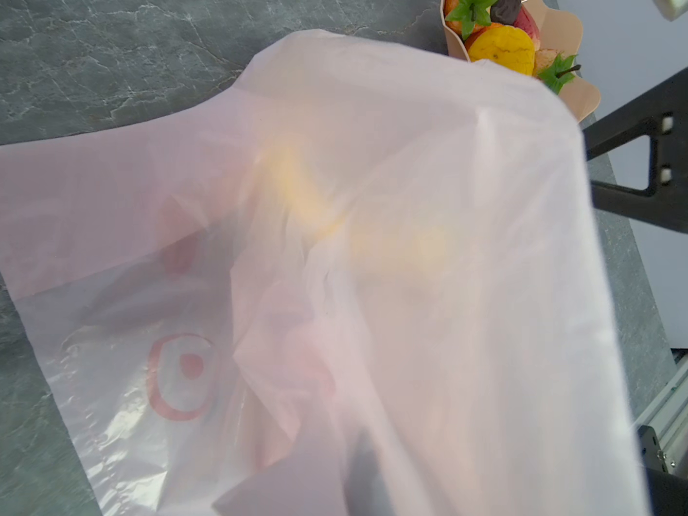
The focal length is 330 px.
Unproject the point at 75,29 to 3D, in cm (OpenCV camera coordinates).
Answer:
(-18.0, -14.2, 21.9)

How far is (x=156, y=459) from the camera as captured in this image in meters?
0.19

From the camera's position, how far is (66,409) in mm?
180

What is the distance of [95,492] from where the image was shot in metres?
0.18

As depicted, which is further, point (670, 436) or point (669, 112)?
point (670, 436)

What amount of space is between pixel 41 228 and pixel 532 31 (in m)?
0.51

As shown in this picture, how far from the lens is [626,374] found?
0.45m

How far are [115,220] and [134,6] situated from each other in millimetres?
153

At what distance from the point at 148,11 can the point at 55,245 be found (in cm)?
17.4

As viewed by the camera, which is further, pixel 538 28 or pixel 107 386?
pixel 538 28

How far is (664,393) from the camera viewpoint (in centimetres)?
49.3

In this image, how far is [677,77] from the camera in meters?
0.14

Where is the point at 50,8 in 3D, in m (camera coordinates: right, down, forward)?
(-0.192, -0.152, 0.215)

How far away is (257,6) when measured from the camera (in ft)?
0.95

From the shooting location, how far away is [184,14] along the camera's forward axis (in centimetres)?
25.6

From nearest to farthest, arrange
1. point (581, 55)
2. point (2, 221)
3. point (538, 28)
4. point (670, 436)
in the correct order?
point (2, 221)
point (538, 28)
point (670, 436)
point (581, 55)

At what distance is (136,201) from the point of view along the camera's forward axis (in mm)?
216

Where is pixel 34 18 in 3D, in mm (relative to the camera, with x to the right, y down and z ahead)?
(-198, -142, 209)

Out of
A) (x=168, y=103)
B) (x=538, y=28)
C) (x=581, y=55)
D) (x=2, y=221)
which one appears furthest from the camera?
(x=581, y=55)

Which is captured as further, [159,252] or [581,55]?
[581,55]

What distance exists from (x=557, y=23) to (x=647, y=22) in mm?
214

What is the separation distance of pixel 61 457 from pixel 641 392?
64.2 centimetres

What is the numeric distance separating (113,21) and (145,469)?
27.9 cm
